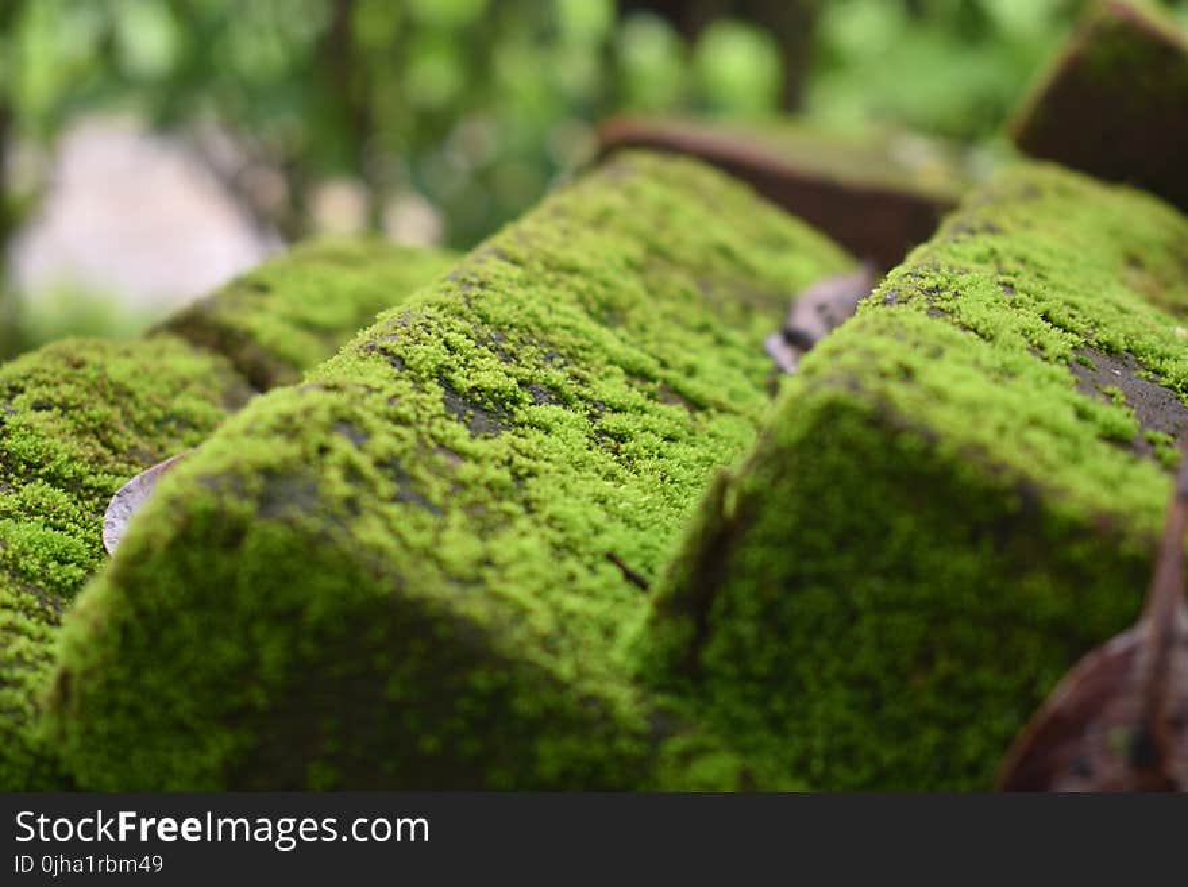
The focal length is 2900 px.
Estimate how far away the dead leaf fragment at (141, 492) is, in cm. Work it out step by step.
Edge pixels: (183, 454), (108, 555)
Actual size ≈ 2.7 cm
Apparent size = √((183 − 108)² + (555 − 454)²) = 126 px
Distance from the camera = focal length × actual size / apparent size = 2900 × 2.7 / 126 = 62.1 cm
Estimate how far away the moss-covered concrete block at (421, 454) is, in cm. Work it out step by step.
Edge pixels: (67, 763), (845, 260)
Actual size ≈ 17.8 cm
Apparent size = √((845 − 67)² + (763 − 260)²) = 926 px
Distance from the camera = focal length × actual size / apparent size = 2900 × 17.8 / 926 = 55.7 cm
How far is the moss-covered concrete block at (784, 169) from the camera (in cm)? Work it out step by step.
Edge pixels: (613, 120), (920, 243)
Actual size ≈ 10.8 cm
Apparent size = √((920 − 613)² + (243 − 120)²) = 331 px
Distance from the camera = focal length × actual size / apparent size = 2900 × 10.8 / 331 = 94.6 cm
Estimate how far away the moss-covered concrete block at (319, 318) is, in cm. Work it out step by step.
Edge pixels: (157, 329), (457, 254)
Actual size ≈ 8.1 cm
Apparent size = √((457 − 157)² + (329 − 254)²) = 309 px
Distance from the camera = focal length × actual size / apparent size = 2900 × 8.1 / 309 = 76.0 cm
